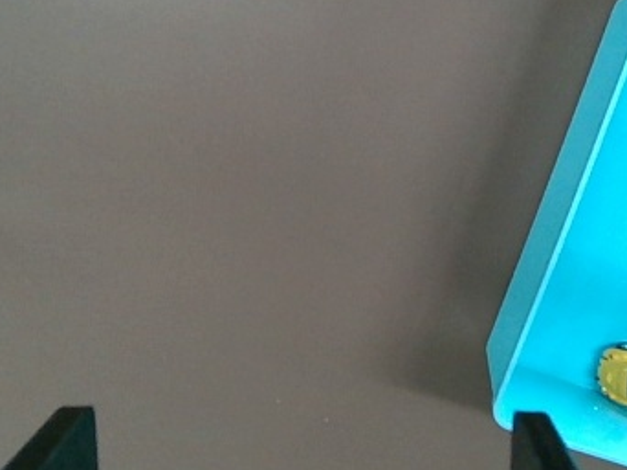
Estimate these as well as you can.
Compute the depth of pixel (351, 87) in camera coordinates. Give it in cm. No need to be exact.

54 cm.

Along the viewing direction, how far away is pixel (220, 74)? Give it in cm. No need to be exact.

55 cm.

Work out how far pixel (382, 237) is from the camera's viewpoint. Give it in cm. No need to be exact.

56 cm.

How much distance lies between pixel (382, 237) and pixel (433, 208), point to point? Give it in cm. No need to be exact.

5 cm.

